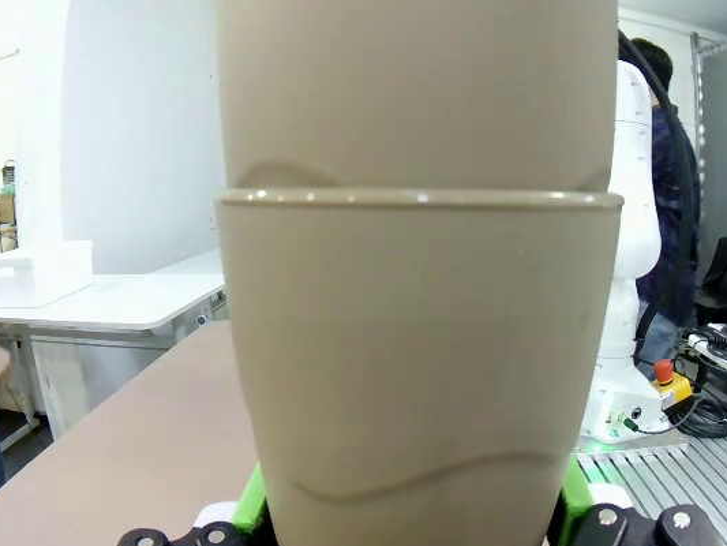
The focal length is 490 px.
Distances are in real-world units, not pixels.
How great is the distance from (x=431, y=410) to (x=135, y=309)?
48.29 inches

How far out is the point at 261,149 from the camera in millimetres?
68

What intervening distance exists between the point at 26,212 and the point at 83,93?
0.54m

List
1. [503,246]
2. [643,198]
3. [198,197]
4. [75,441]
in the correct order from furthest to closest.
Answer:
[198,197] → [643,198] → [75,441] → [503,246]

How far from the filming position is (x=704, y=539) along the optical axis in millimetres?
71

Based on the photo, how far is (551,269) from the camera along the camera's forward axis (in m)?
0.07

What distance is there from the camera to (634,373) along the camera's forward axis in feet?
2.57

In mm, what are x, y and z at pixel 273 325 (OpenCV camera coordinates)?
(-13, 8, 73)

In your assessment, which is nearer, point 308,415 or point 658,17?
point 308,415

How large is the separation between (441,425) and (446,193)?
0.03 meters

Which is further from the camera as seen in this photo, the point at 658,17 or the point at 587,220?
the point at 658,17

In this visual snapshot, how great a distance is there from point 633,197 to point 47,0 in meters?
2.14

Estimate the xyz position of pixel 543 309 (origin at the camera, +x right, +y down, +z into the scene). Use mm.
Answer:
(26, 5, 68)

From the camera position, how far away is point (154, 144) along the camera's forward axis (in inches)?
95.54

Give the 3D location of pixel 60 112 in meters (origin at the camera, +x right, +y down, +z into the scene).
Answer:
(-1.164, -0.636, 1.599)

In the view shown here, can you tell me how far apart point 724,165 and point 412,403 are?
14.873 ft

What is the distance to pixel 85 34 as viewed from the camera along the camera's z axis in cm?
168.5

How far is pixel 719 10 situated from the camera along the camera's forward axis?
111.26 inches

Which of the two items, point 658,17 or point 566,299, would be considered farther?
point 658,17

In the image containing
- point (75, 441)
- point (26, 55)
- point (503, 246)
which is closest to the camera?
point (503, 246)

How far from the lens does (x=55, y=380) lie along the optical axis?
176.1 cm

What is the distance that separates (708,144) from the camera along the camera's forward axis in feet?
11.62

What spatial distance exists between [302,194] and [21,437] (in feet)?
8.49
